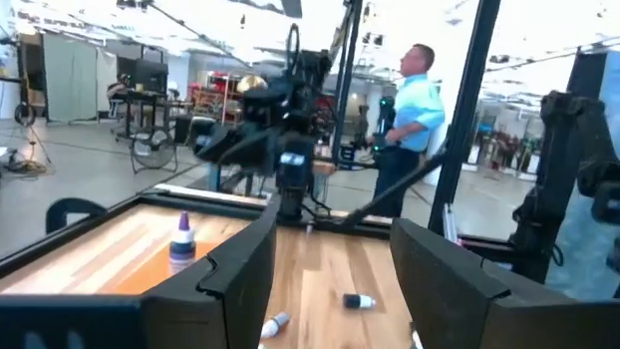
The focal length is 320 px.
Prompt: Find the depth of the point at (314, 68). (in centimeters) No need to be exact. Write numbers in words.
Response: Fifty-four centimetres

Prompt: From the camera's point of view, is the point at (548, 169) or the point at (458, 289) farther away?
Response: The point at (548, 169)

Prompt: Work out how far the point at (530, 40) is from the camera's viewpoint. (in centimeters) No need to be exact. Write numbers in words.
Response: Three hundred seventy-four centimetres

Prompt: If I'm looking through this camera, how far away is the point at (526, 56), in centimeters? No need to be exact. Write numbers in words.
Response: Three hundred eighty-eight centimetres

